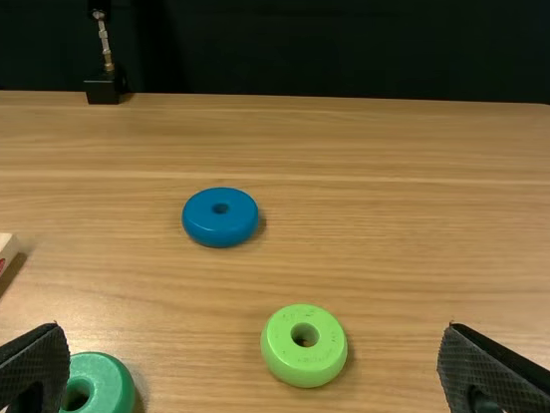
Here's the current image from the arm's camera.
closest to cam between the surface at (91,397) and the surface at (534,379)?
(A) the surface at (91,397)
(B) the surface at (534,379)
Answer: B
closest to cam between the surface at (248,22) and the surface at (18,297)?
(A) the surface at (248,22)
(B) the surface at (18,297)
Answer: B
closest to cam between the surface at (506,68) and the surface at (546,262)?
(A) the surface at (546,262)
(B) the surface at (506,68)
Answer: A
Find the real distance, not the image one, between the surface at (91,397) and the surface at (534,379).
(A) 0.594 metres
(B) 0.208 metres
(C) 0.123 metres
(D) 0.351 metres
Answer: B
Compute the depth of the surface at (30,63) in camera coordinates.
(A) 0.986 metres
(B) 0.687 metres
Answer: B
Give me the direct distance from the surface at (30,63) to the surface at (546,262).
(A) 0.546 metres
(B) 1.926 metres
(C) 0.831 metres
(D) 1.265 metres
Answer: C
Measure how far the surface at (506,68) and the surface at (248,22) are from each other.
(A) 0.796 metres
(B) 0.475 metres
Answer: B
